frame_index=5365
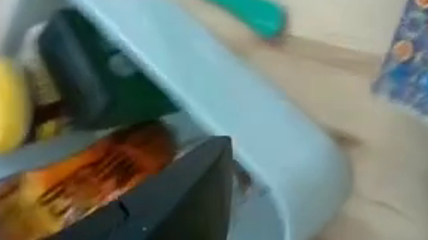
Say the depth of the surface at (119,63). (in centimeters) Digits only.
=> 24.7
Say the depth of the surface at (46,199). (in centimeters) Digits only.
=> 27.8
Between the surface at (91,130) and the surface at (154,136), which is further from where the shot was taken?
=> surface at (154,136)
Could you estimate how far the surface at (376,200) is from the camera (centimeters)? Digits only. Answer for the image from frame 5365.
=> 24.7
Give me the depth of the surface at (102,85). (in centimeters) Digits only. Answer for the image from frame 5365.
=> 23.9
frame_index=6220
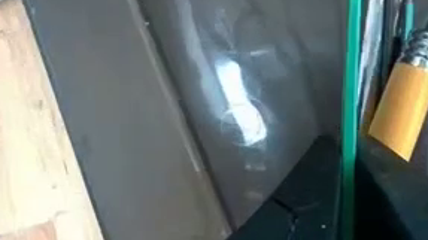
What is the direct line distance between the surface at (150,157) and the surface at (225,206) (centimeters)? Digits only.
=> 2.7
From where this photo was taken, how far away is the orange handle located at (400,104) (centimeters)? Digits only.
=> 11.3
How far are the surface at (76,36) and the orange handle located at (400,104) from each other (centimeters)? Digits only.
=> 10.0
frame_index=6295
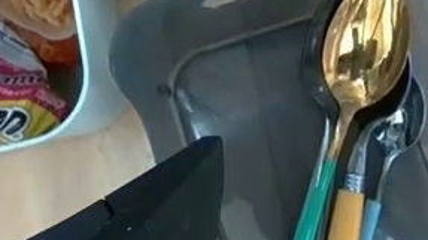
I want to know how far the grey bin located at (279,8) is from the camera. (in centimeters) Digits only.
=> 26.9
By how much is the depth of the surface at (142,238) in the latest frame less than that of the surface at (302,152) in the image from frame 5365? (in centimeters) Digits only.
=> 15.7
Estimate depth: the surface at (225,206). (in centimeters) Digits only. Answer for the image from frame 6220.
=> 14.9
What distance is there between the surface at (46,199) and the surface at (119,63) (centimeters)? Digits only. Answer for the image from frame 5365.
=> 8.5
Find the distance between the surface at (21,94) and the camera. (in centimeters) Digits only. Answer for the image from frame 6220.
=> 16.3
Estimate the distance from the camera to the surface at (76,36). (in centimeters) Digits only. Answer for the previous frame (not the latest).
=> 15.9
